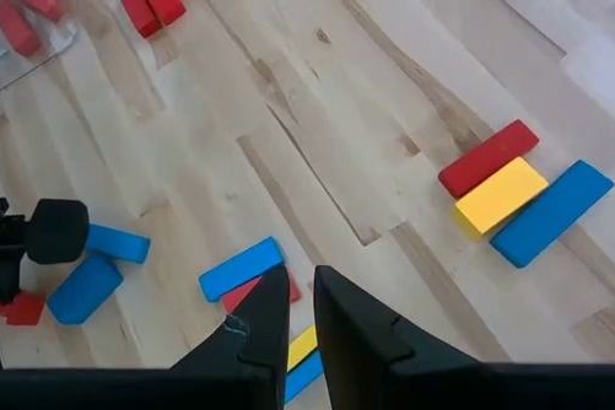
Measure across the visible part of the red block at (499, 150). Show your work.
Real size ~ 7.9 cm
Edges: (445, 187), (530, 130)
Size in pixels = sqrt((530 - 445)**2 + (187 - 130)**2) = 102 px
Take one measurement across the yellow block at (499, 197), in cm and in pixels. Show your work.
Real size ~ 3.0 cm
Edges: (486, 179), (511, 213)
Size in pixels = sqrt((511 - 486)**2 + (213 - 179)**2) = 42 px
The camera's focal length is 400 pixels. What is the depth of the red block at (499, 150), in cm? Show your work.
Depth = focal length * real size / size in pixels = 400 * 7.9 / 102 = 31.0 cm
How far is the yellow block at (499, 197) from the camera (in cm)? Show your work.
Depth = focal length * real size / size in pixels = 400 * 3.0 / 42 = 28.6 cm
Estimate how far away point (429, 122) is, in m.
0.349
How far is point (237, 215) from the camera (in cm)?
37.3
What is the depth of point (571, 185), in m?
0.294
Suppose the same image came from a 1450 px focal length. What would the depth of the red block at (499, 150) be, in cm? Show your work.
Depth = focal length * real size / size in pixels = 1450 * 7.9 / 102 = 112.3 cm
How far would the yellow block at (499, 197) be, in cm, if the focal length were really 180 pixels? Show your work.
Depth = focal length * real size / size in pixels = 180 * 3.0 / 42 = 12.9 cm
